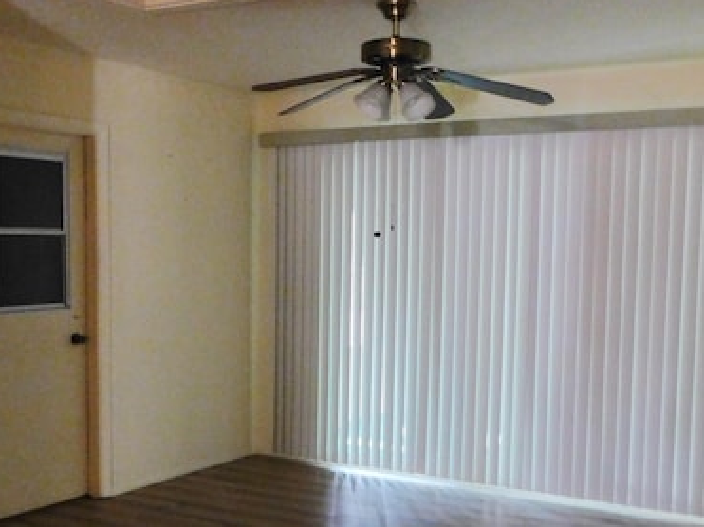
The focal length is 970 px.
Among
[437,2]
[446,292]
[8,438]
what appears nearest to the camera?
[437,2]

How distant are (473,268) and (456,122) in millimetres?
844

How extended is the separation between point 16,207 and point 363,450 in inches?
101

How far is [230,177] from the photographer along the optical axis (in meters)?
6.24

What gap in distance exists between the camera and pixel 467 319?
569cm

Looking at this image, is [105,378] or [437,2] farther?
[105,378]

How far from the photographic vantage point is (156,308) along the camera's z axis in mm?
5669

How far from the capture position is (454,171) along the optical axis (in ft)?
18.8

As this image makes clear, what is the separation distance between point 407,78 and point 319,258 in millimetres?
2378

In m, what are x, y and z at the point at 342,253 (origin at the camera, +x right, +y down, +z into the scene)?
(-0.06, -0.06, 6.12)

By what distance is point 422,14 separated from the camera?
13.6ft

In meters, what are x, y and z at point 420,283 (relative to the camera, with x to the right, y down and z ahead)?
(0.41, 0.12, 5.84)

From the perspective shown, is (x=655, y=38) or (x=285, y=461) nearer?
(x=655, y=38)

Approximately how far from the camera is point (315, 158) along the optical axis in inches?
245

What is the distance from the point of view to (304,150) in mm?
6259

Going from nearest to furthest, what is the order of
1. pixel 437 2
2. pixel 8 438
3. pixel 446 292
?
pixel 437 2 < pixel 8 438 < pixel 446 292

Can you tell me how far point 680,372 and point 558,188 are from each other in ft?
3.88

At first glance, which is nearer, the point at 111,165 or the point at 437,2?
the point at 437,2

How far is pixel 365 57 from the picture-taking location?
403 cm

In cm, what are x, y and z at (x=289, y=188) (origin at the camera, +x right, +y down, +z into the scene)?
(-41, -48, 634)

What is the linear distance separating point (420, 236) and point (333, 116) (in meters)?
0.95

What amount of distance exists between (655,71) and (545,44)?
0.77m

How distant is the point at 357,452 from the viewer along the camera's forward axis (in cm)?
608
